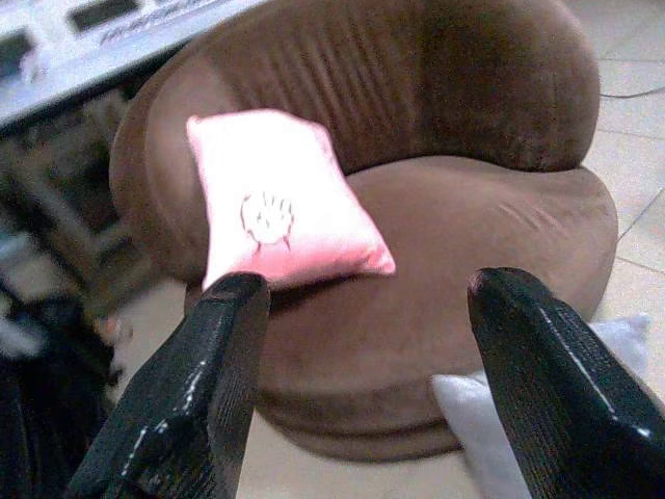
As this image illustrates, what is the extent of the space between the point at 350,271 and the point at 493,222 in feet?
0.823

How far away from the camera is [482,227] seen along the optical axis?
693 millimetres

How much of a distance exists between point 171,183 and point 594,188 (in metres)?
0.745

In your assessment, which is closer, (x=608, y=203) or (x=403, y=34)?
(x=608, y=203)

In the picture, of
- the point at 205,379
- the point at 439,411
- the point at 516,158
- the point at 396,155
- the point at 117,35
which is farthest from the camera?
the point at 117,35

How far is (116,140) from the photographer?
758 millimetres

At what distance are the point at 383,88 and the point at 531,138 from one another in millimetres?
314

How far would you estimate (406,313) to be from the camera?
0.616 meters

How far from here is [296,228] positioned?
1.971ft

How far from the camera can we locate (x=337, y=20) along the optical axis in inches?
34.40

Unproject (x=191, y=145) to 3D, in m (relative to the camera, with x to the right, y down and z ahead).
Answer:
(-0.263, -0.192, 0.767)

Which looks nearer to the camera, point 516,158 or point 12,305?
point 516,158

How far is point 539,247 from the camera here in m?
0.648

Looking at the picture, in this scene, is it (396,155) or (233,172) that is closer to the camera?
(233,172)

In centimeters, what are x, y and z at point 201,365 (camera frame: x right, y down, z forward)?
(-2.1, 1.7, 6.4)

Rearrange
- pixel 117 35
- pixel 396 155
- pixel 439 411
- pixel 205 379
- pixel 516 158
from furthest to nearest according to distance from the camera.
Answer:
pixel 117 35 → pixel 396 155 → pixel 516 158 → pixel 439 411 → pixel 205 379

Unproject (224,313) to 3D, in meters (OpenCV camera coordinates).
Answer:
(-0.020, 0.011, 0.076)

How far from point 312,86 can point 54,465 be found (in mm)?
931

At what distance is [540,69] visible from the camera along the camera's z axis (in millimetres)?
713

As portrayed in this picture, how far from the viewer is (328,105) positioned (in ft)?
2.955

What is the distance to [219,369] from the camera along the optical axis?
0.213ft

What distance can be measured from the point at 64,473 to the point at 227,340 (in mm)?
1048
